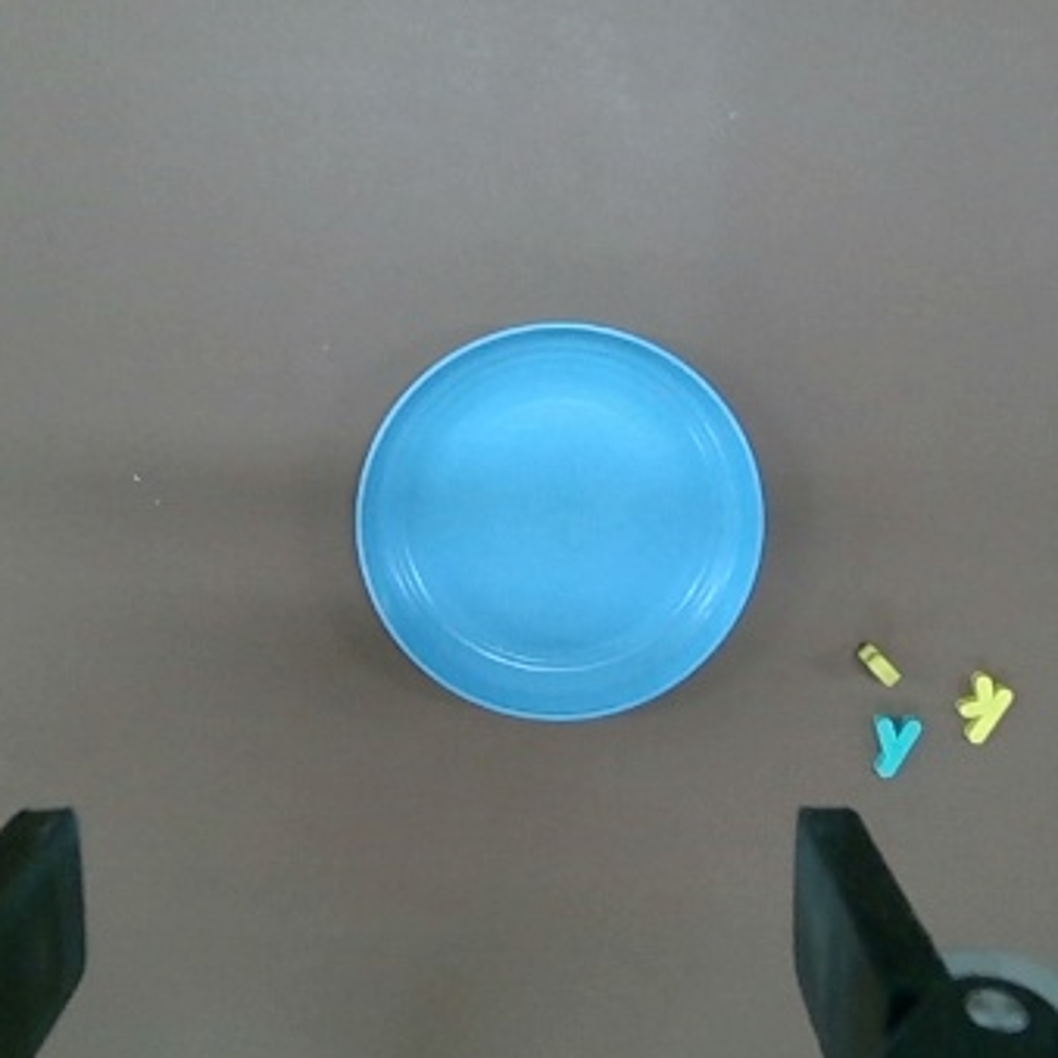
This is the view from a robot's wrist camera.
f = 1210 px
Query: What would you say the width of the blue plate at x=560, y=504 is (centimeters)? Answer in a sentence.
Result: The true width of the blue plate at x=560, y=504 is 19.7 cm.
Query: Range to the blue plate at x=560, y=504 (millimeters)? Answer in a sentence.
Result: Looking through the camera, the blue plate at x=560, y=504 is about 606 mm away.
